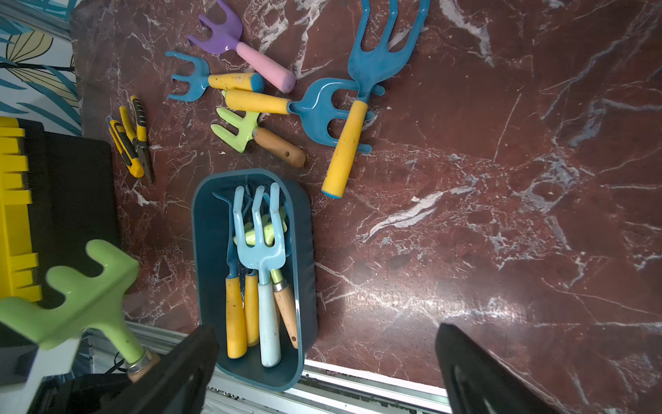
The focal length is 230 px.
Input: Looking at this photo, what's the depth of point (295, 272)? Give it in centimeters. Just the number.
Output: 25.0
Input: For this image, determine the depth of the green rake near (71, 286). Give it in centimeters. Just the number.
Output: 19.4
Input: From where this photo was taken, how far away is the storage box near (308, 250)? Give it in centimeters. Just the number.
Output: 28.3
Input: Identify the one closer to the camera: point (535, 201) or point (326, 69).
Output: point (535, 201)
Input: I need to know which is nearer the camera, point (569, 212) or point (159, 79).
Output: point (569, 212)
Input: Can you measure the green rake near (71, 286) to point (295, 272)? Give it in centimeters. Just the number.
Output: 18.9
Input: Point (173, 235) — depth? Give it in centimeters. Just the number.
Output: 44.4
